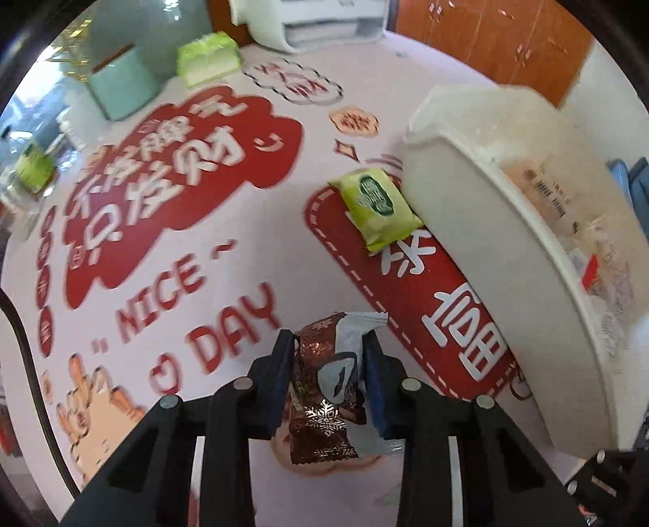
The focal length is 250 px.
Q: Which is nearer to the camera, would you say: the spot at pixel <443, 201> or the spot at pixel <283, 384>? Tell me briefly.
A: The spot at pixel <283, 384>.
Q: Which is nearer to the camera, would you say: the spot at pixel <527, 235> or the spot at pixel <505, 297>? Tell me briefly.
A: The spot at pixel <527, 235>.
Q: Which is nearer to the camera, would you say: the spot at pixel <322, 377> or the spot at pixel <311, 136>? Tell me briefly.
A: The spot at pixel <322, 377>.
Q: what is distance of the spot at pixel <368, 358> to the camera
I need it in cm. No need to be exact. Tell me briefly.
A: 10 cm, roughly.
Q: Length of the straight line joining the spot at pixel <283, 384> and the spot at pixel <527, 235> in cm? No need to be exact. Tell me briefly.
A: Around 13 cm, point to point.
